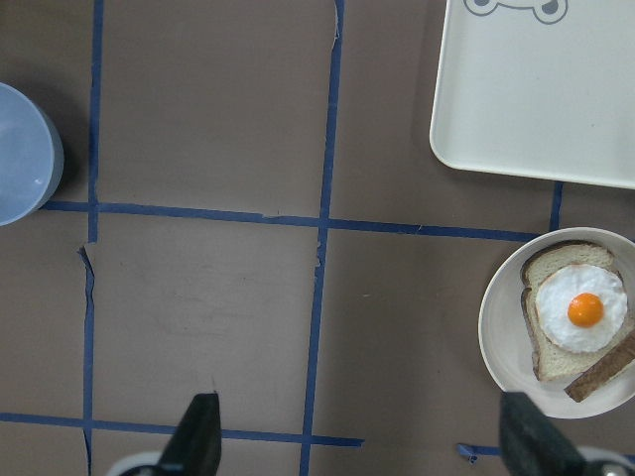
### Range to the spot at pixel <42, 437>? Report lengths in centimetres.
Around 50.0 cm.

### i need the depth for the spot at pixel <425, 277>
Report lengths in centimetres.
Around 48.2 cm.

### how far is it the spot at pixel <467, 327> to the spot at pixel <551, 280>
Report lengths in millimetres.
Around 96 mm.

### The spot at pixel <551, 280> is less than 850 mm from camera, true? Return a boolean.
True

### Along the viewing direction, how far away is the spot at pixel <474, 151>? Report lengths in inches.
Around 18.4 in.

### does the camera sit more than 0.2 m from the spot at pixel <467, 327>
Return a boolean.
True

